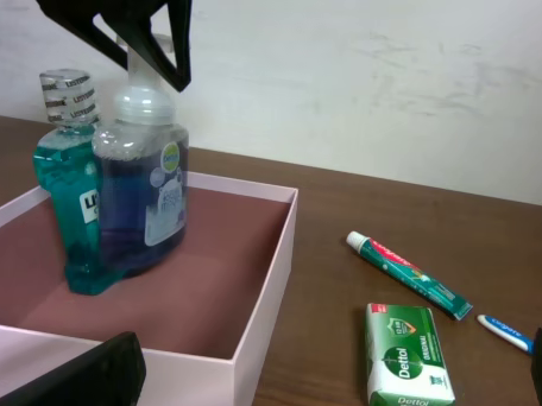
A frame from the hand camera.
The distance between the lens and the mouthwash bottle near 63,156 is twenty-six centimetres.
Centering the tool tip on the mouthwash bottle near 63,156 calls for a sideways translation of eighteen centimetres to the left.
